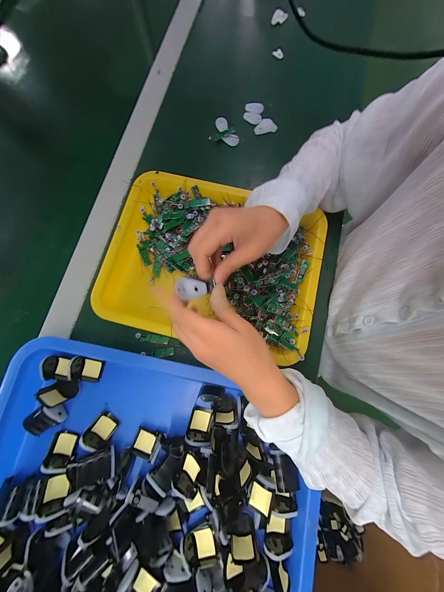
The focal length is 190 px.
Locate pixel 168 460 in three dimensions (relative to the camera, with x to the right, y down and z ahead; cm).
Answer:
(-7.4, 22.7, 26.0)

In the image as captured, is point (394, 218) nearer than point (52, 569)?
Yes

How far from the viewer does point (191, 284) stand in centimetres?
18.7

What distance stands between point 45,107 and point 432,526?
1.896 meters

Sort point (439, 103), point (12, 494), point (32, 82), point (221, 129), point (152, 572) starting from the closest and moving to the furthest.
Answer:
1. point (439, 103)
2. point (152, 572)
3. point (12, 494)
4. point (221, 129)
5. point (32, 82)

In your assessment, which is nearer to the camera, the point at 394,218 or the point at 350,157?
the point at 394,218

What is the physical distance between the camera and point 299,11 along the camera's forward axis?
42.6cm

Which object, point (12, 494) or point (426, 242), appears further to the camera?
point (12, 494)

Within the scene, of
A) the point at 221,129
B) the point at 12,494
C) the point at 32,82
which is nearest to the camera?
the point at 12,494

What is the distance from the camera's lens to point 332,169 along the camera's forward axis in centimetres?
25.3

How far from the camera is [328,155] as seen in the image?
247mm

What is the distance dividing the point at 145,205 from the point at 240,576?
1.734ft

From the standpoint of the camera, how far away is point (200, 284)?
0.183 metres

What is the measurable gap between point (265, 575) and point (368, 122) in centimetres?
55.2

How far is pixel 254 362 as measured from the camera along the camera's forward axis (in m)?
0.182

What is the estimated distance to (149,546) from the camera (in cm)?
23.7

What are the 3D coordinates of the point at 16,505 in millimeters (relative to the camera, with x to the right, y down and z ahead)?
(-270, 275, 247)

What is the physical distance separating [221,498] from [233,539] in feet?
0.141

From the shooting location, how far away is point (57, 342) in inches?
10.57

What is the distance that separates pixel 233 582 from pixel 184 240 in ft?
1.474

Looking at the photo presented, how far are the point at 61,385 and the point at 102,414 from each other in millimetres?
74

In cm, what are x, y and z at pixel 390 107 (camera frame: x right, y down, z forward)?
(17.6, -19.7, 19.8)

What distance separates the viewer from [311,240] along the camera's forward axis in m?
0.305
